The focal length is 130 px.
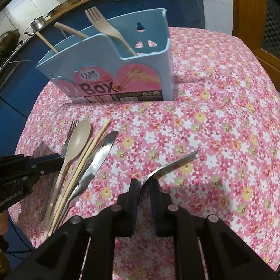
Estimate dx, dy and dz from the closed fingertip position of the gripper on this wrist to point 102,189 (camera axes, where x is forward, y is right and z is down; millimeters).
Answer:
(8, -45, 7)

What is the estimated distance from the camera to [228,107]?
13.7cm

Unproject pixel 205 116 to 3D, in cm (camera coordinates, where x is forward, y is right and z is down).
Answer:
(13.7, 7.6, -2.8)

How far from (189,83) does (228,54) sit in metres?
0.14

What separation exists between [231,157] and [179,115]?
75 mm

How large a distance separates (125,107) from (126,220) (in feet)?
0.47

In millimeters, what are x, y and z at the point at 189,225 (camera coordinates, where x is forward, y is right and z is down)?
(56, 26, 46)

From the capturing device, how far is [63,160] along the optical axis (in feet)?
0.53

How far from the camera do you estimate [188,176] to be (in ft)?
0.38

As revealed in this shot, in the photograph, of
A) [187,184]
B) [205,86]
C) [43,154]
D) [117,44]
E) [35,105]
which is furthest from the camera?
[35,105]

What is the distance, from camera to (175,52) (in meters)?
0.21

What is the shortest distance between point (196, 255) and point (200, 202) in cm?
7.4

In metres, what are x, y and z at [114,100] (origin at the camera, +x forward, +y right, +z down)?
(0.188, -0.037, -0.060)

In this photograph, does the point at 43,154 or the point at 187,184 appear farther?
the point at 43,154

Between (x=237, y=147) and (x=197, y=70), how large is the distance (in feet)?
0.45

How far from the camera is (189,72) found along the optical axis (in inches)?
7.13

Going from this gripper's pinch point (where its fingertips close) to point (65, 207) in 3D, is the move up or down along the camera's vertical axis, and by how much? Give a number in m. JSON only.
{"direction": "down", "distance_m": 0.036}

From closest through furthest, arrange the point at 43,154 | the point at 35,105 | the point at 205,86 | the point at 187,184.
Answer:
the point at 187,184 → the point at 205,86 → the point at 43,154 → the point at 35,105

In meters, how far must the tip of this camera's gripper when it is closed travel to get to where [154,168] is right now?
0.02

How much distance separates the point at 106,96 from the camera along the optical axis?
0.18 metres

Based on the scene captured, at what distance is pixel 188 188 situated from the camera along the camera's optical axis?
11.1 cm

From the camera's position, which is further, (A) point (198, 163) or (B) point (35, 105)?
(B) point (35, 105)

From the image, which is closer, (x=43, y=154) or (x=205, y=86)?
(x=205, y=86)

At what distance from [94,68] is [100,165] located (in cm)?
11.3

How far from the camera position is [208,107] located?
14.2 centimetres

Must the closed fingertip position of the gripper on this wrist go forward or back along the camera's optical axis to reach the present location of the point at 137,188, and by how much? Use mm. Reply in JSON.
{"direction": "back", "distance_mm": 23}

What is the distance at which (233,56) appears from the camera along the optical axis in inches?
6.93
